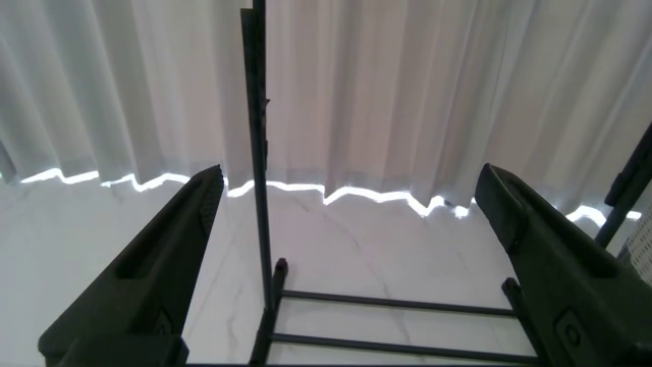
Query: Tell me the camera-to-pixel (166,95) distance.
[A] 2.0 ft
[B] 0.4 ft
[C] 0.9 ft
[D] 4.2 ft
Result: D
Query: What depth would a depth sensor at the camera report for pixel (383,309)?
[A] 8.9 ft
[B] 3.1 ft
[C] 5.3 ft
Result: B
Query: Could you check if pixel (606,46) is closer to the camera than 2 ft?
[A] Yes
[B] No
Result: B
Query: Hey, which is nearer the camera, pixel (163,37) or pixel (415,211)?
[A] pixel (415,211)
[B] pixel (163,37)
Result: B
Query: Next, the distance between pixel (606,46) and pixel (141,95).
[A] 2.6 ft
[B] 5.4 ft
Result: B
